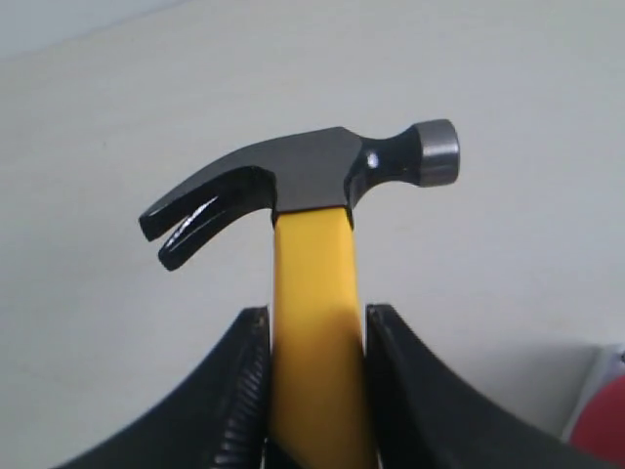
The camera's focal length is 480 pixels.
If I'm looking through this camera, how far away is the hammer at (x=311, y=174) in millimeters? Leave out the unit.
124
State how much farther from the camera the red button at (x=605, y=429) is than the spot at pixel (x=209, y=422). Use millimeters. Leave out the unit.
104
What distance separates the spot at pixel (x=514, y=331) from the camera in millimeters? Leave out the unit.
251
